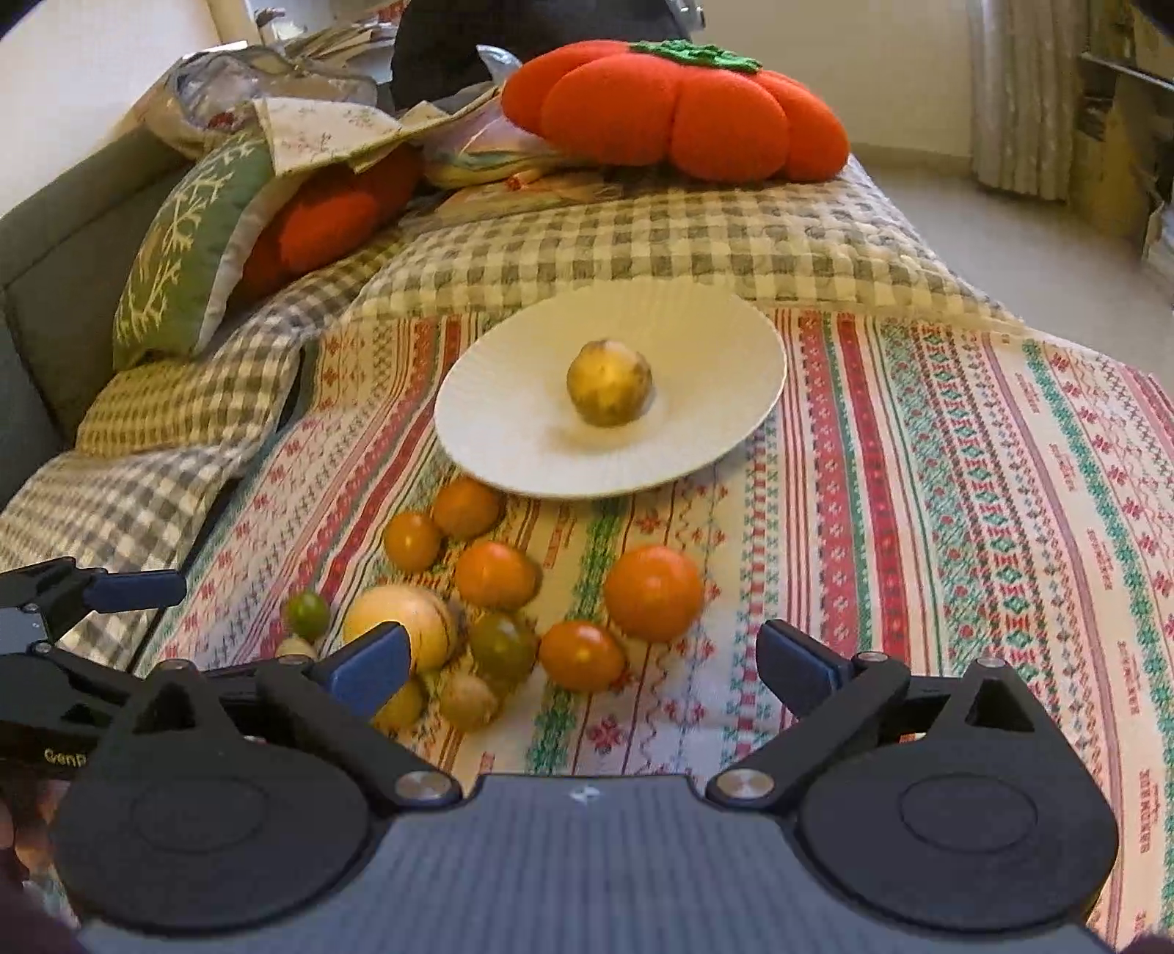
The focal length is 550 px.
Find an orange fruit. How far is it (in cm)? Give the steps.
Position in the image: (654, 594)
Opposite edges: (619, 559), (688, 628)
Size in pixels = √((688 - 619)² + (628 - 559)²) = 98 px
True size ≈ 4.3 cm
Depth = focal length · true size / size in pixels = 550 · 4.3 / 98 = 24.1 cm
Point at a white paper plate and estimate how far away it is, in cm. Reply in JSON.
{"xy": [511, 428], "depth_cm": 33.6}
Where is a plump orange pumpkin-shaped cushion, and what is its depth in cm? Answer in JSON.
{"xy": [706, 111], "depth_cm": 38.3}
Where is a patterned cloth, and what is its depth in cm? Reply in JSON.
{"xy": [943, 494], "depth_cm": 26.0}
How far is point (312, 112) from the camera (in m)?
0.479
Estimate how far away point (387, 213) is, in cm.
59.9
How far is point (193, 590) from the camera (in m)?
0.341
